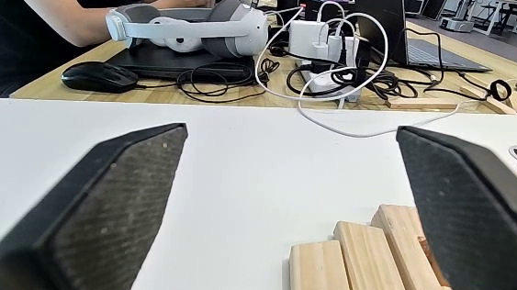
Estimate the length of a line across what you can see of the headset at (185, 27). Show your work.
Actual size ≈ 27.1 cm
Opposite edges: (107, 27), (267, 27)
Apparent size = 267 - 107 = 160 px
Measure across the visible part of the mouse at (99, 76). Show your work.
Actual size ≈ 4.7 cm
Opposite edges: (98, 91), (101, 62)
Apparent size = √((101 - 98)² + (91 - 62)²) = 29 px
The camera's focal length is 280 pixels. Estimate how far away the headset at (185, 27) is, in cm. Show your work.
Depth = focal length · actual size / apparent size = 280 · 27.1 / 160 = 47.4 cm
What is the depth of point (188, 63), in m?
0.499
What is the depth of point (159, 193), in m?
0.078
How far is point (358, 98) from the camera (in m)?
0.510
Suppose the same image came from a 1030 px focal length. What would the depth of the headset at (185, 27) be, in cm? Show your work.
Depth = focal length · actual size / apparent size = 1030 · 27.1 / 160 = 174.5 cm
